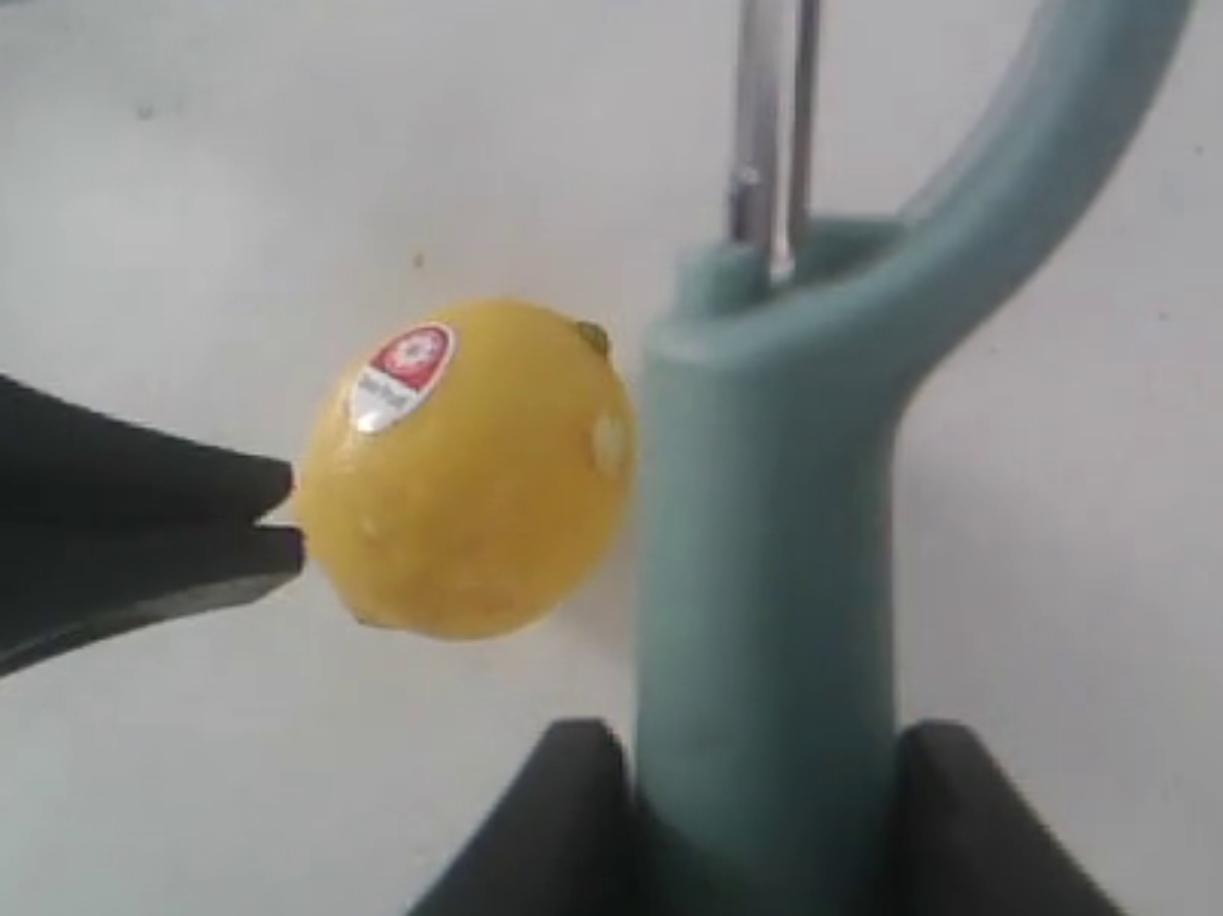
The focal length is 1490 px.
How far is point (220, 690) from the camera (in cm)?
31.4
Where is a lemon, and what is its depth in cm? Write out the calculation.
Pixel: (468, 465)
Endpoints: (436, 635), (496, 297)
Apparent size = √((496 − 436)² + (635 − 297)²) = 343 px
True size ≈ 6.1 cm
Distance from the camera = focal length × true size ÷ apparent size = 1490 × 6.1 ÷ 343 = 26.5 cm
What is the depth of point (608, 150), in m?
0.300
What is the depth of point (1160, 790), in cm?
29.1
